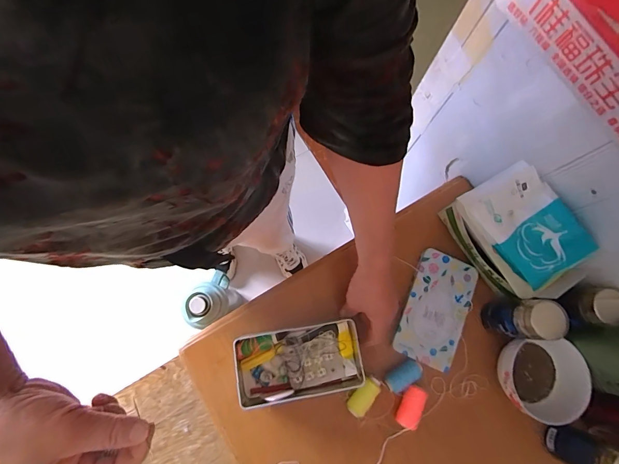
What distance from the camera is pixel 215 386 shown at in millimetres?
459

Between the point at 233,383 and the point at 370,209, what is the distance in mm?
312

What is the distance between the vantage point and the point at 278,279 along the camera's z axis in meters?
1.176

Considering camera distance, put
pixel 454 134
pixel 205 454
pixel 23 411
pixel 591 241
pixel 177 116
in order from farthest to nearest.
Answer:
pixel 205 454, pixel 454 134, pixel 591 241, pixel 23 411, pixel 177 116

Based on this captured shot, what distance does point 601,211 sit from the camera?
0.384 m

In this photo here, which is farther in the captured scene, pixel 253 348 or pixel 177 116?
pixel 253 348

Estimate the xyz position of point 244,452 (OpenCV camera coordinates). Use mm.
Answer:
(-86, 292, 438)

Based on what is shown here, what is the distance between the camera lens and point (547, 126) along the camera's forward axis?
394mm

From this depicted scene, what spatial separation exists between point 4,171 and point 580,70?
46.0cm

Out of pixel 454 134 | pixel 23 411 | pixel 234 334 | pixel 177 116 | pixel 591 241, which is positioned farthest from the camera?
pixel 454 134

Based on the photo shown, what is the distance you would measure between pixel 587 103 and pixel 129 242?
449 mm

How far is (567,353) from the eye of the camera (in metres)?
0.455

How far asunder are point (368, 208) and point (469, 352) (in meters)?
0.306

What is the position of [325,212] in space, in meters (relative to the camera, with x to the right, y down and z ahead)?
(0.061, -0.075, 1.234)

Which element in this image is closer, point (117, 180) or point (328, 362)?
point (117, 180)

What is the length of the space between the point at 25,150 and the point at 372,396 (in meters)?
0.447

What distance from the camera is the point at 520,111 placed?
41.5 cm

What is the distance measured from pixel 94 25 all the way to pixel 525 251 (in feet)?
1.493

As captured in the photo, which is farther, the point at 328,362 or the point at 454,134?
the point at 454,134

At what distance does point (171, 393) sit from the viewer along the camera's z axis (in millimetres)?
617

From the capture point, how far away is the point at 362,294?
0.423 meters

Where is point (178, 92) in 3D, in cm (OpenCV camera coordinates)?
(-6.1, -6.4, 15.2)

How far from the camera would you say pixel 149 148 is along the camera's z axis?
16.6 centimetres
